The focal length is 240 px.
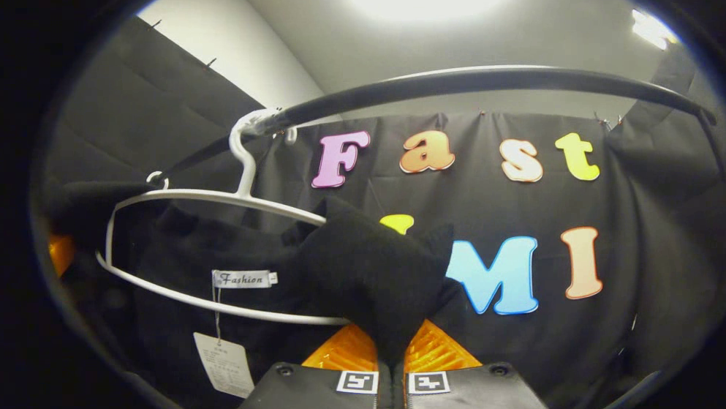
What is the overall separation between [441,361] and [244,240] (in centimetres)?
18.1

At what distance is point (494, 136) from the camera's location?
2.804ft

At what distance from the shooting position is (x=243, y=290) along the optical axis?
164 mm

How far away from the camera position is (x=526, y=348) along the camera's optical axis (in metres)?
0.460

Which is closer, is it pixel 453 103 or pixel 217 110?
pixel 217 110

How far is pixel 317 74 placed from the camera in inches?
89.10

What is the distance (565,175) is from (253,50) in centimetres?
260.9

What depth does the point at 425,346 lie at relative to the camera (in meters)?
0.084

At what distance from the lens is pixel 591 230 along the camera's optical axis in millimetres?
519

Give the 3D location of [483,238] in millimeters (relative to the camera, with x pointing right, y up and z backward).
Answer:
(390, -125, -684)

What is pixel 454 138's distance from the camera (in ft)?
3.014

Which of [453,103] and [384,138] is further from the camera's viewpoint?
[453,103]

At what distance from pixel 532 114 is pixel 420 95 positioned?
113.7cm

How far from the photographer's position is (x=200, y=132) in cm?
82.9

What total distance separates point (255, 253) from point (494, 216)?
0.744 meters

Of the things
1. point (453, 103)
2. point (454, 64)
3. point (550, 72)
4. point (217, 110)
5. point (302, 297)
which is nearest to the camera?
point (550, 72)

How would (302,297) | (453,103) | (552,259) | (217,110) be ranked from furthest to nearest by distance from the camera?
(453,103) > (217,110) > (552,259) > (302,297)

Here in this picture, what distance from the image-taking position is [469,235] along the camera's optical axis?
0.706 meters

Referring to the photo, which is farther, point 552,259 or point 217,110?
point 217,110

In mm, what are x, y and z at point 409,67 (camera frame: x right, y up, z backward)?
(425, 1608, -2009)

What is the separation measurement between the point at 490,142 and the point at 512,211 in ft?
1.213

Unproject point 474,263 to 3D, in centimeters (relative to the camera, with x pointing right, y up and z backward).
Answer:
(34.8, -21.4, -65.7)

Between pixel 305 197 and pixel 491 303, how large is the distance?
0.849m
